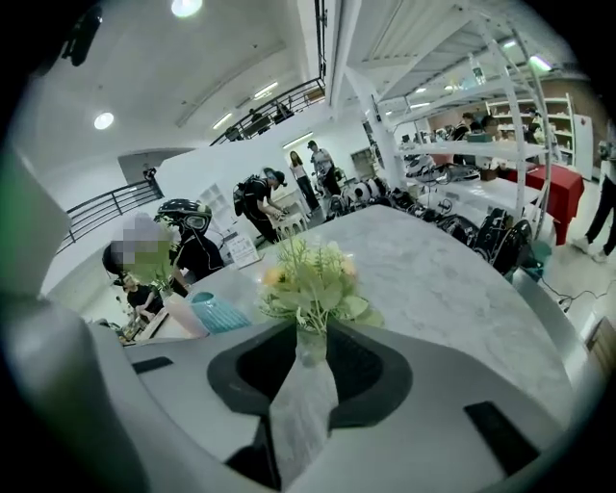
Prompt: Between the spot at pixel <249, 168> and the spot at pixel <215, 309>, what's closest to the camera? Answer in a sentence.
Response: Of the spot at pixel <249, 168> and the spot at pixel <215, 309>, nearest the camera position is the spot at pixel <215, 309>.

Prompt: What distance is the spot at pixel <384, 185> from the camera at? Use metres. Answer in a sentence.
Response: From the viewpoint of this photo, the spot at pixel <384, 185> is 2.35 m away.

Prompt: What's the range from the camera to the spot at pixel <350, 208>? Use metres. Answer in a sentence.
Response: The camera sees the spot at pixel <350, 208> at a depth of 2.40 m.

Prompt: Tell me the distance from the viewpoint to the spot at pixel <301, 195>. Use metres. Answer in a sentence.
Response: The range from the camera to the spot at pixel <301, 195> is 3.33 m.

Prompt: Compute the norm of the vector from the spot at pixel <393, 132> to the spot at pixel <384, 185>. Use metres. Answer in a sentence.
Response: The straight-line distance between the spot at pixel <393, 132> and the spot at pixel <384, 185> is 0.92 m.

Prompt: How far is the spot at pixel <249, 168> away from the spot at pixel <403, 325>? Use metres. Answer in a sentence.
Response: The actual distance between the spot at pixel <249, 168> and the spot at pixel <403, 325> is close to 3.84 m.

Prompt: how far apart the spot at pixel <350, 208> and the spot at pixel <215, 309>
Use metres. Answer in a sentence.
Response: The direct distance between the spot at pixel <350, 208> and the spot at pixel <215, 309> works out to 2.50 m.

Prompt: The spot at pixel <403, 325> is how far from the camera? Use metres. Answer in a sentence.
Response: Seen from the camera, the spot at pixel <403, 325> lies at a depth of 0.15 m.

